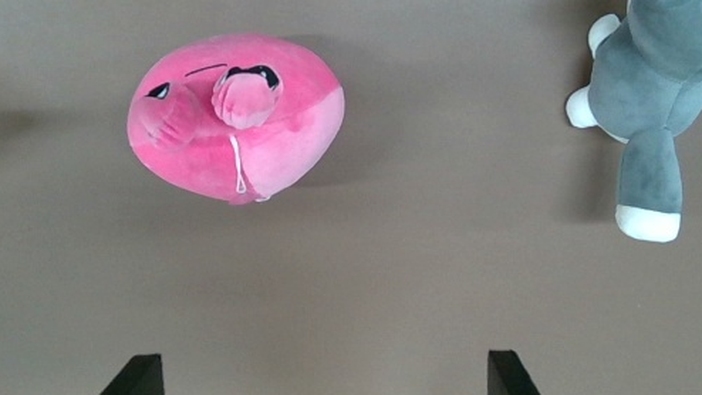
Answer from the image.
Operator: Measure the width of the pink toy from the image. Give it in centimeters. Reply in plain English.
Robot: Width-wise, the pink toy comes in at 16.1 centimetres.
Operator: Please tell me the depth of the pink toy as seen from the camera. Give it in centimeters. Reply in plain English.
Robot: The pink toy has a depth from the camera of 37.8 centimetres.
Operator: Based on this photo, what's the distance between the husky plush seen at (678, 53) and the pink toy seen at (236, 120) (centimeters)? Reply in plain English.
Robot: The husky plush and the pink toy are 33.8 centimetres apart.
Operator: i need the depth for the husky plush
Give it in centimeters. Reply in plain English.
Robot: The photo places the husky plush at a depth of 42.1 centimetres.
